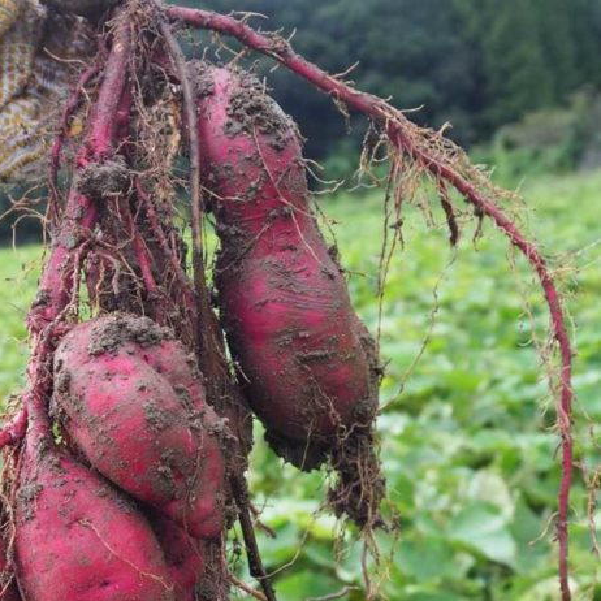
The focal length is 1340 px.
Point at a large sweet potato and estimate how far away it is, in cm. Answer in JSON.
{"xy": [282, 277], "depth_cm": 70.6}
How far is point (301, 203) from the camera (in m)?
0.723
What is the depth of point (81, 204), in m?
0.666
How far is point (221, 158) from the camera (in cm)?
71.1
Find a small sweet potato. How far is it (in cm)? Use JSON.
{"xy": [142, 418], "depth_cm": 60.2}
